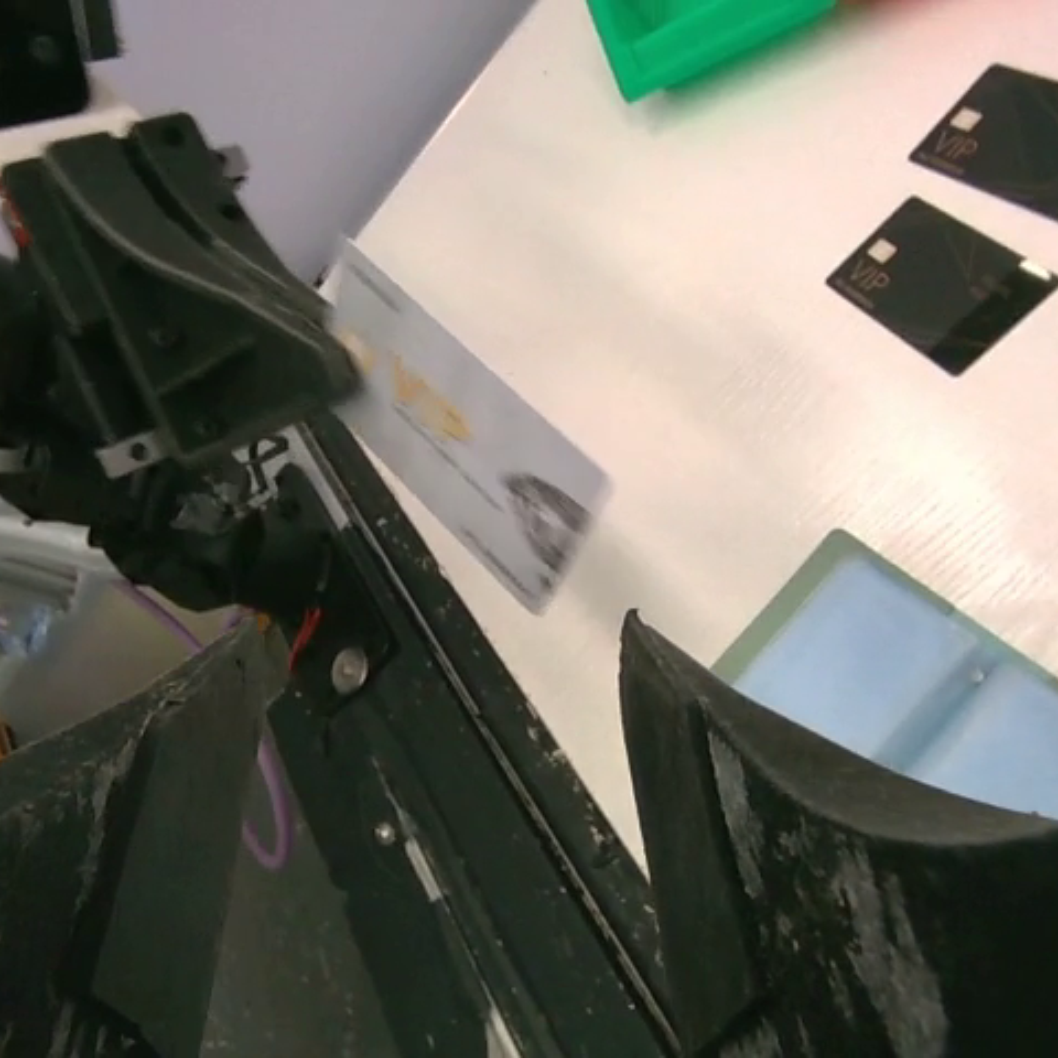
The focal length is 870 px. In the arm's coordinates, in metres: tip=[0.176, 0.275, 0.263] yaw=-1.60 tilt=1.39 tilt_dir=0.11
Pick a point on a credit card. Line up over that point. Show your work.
Credit card: pixel (497, 472)
Going straight down, the gripper lands at: (874, 818)
Error right in the picture ≈ -0.006 m
Error up in the picture ≈ 0.050 m
Picture right, in the arm's axes = (cos(yaw), sin(yaw)) = (cos(-1.60), sin(-1.60)) = (-0.029, -1.000)
Picture up, in the arm's axes = (-sin(yaw), cos(yaw)) = (1.000, -0.029)
Move = error right * picture right + error up * picture up = -0.006 * (-0.029, -1.000) + 0.050 * (1.000, -0.029) = (0.050, 0.005) m
Goal = tip + move = (0.176, 0.275) + (0.050, 0.005) = (0.226, 0.280) m
Distance to move = sqrt(0.050^2 + 0.005^2) = 0.050 m
Lined up before the move (within 0.02 m)? 0.050 >= 0.02, so no
